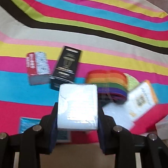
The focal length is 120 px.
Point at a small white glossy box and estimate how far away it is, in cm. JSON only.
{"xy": [78, 106], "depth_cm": 9.8}
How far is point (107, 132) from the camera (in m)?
0.076
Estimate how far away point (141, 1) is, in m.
0.504
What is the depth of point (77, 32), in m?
0.349
